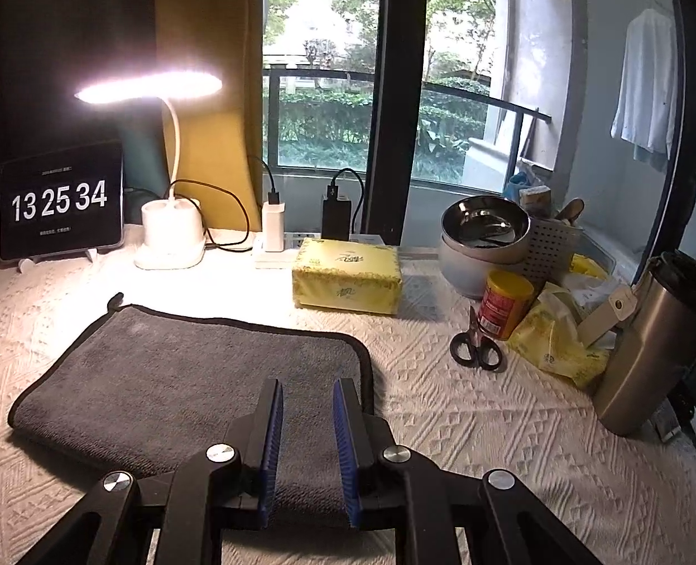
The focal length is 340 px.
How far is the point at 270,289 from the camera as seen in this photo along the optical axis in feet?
1.38

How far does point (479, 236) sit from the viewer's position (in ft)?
1.42

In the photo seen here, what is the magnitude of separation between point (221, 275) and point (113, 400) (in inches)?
9.45

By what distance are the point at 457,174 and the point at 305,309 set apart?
2313 millimetres

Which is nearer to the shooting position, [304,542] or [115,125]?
[304,542]

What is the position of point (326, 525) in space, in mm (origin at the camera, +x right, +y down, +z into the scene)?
(-9, 148, 172)

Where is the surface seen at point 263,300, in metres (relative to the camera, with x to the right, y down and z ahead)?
(-0.099, 0.021, 0.397)

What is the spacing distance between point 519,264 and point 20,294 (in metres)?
0.68

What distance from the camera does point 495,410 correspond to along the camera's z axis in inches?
10.94

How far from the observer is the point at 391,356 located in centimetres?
33.5

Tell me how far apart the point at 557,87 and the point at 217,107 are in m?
2.26

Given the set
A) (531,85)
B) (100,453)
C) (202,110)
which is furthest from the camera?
(531,85)

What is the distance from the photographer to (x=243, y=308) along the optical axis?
380 millimetres

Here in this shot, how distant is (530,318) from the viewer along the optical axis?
0.34 meters

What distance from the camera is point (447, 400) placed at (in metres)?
0.29

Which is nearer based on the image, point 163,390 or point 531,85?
point 163,390

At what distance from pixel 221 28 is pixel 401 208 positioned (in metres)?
0.43

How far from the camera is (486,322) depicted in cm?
37.7

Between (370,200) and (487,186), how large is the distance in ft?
6.40

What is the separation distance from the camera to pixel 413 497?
62mm

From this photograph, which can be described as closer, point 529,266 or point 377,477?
point 377,477

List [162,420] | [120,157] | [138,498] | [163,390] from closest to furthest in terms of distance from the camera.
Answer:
[138,498], [162,420], [163,390], [120,157]

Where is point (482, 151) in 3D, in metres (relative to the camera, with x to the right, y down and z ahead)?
(0.972, -0.923, 2.194)
